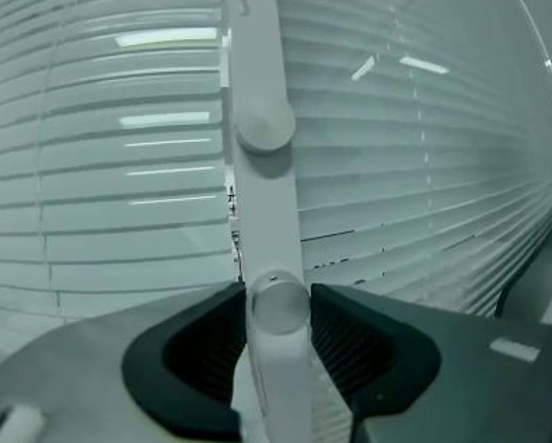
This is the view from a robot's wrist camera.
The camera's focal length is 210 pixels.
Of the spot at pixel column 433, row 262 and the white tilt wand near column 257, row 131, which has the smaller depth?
Closer: the white tilt wand near column 257, row 131
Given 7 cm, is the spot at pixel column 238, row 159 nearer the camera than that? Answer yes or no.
no
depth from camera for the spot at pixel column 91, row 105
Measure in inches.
It's 3.7 in away.
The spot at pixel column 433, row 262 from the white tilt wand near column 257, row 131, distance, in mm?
Roughly 200 mm in a straight line.
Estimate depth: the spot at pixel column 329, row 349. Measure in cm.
It's about 9.4 cm away.
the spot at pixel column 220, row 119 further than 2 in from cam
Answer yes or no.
yes
